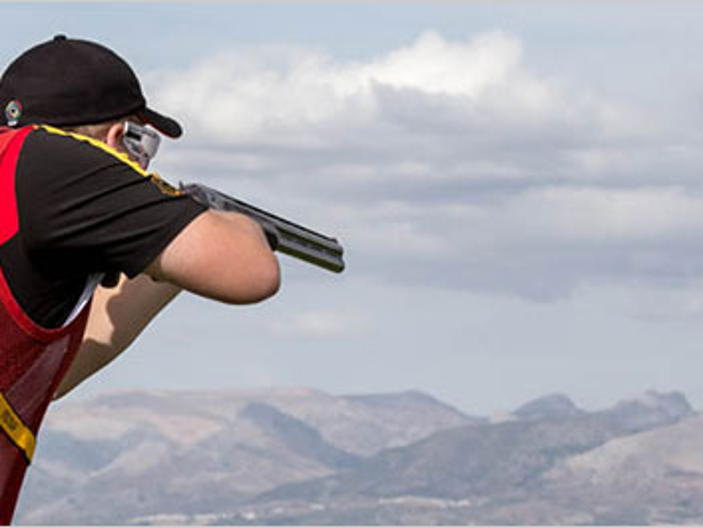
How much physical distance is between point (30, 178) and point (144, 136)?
57 centimetres

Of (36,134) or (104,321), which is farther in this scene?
(104,321)

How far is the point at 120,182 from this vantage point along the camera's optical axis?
5.48 m

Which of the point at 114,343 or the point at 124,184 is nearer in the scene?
the point at 124,184

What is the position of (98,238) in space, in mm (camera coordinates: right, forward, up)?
(-621, 5426, 64)

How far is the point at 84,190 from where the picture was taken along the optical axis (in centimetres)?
545

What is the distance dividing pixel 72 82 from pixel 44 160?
1.36 feet

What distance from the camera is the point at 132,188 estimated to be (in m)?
5.49

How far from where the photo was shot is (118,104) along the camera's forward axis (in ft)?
19.4

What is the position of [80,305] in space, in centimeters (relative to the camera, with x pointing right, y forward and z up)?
(-70, 568, -11)

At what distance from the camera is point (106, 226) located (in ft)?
17.8

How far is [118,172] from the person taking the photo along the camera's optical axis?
5.51 metres

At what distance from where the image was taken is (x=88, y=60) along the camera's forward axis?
19.4 feet

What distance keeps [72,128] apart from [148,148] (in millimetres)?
252

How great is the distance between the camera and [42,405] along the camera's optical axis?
5767 mm

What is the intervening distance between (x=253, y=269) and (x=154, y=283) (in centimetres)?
118

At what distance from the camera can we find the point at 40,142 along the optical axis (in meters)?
5.56

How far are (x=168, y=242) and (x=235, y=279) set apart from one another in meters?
0.19

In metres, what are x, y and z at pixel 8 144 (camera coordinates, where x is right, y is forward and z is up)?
(-0.87, 5.59, 0.30)

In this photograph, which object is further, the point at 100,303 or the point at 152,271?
the point at 100,303

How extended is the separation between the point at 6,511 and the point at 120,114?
3.58ft
